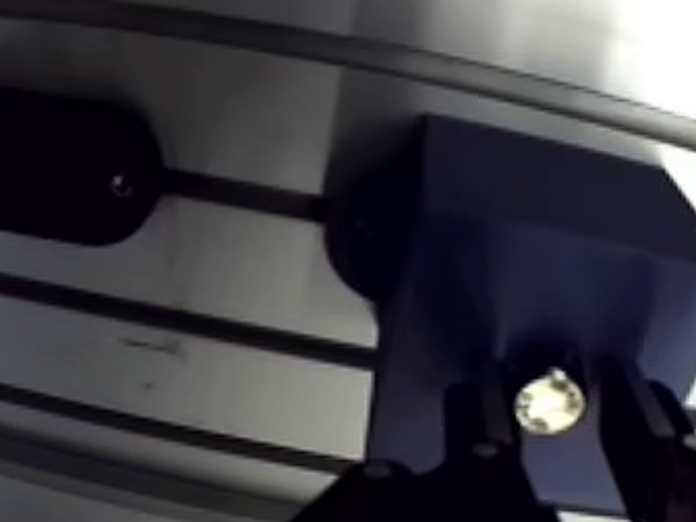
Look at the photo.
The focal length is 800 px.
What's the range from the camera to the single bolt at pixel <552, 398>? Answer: ~17.4 centimeters.
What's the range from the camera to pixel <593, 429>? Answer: ~18.6 centimeters.
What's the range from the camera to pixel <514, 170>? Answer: ~19.5 centimeters.
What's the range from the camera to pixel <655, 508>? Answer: ~13.2 centimeters.
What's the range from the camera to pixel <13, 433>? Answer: ~30.2 centimeters.
